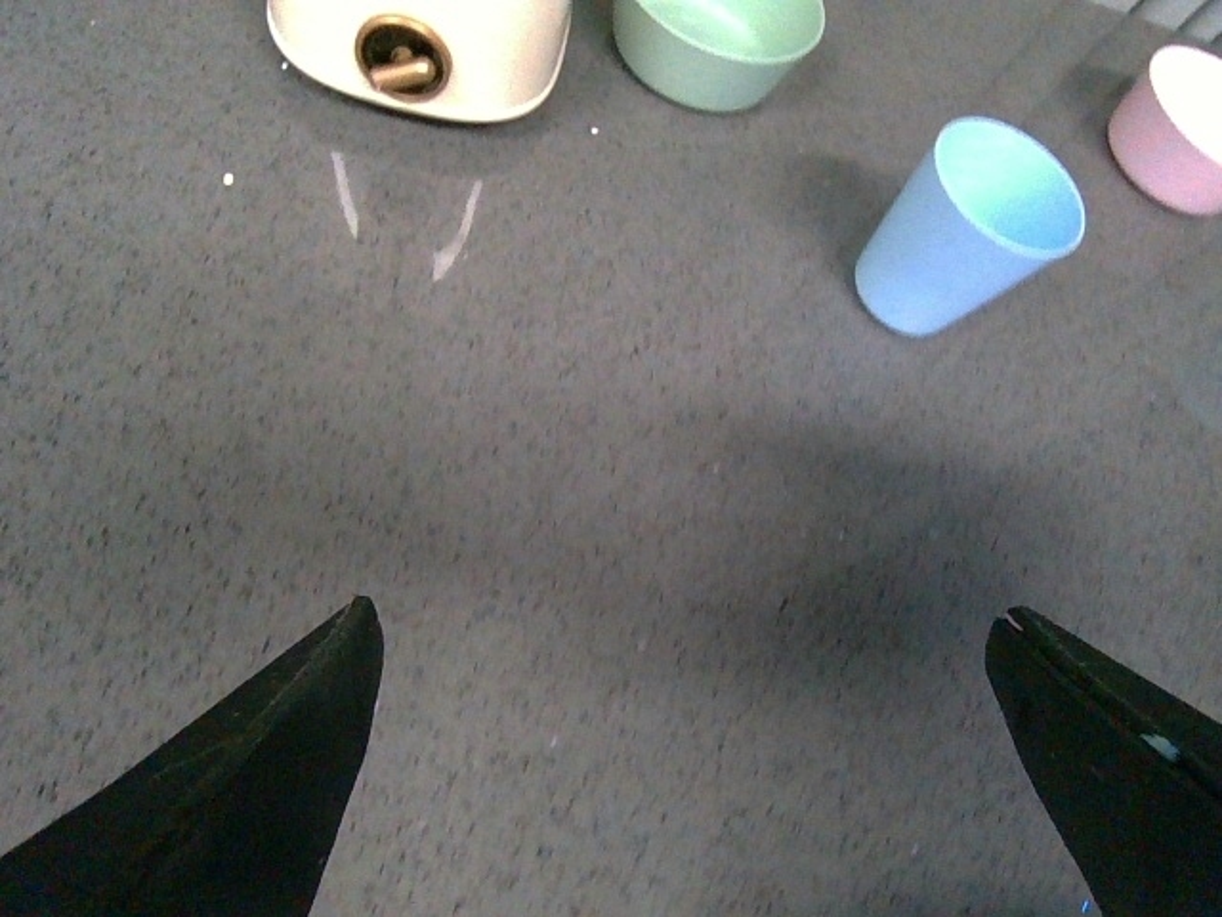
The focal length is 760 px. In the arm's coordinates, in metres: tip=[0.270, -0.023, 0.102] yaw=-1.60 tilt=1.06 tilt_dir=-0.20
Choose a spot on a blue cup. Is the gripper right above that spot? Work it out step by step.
Blue cup: at (1012, 220)
Going straight down, the gripper lands at: (468, 784)
Offset right in the image ≈ 0.226 m
Offset up in the image ≈ 0.255 m
Image right, in the arm's axes = (cos(yaw), sin(yaw)) = (cos(-1.60), sin(-1.60)) = (-0.029, -1.000)
Image up, in the arm's axes = (-sin(yaw), cos(yaw)) = (1.000, -0.029)
Move = offset right × image right + offset up × image up = 0.226 × (-0.029, -1.000) + 0.255 × (1.000, -0.029) = (0.248, -0.233) m
Goal = tip + move = (0.270, -0.023) + (0.248, -0.233) = (0.518, -0.256) m
Distance to move = √(0.248² + (-0.233)²) = 0.340 m
Lined up (within 0.02 m)? 0.340 ≥ 0.02, so no
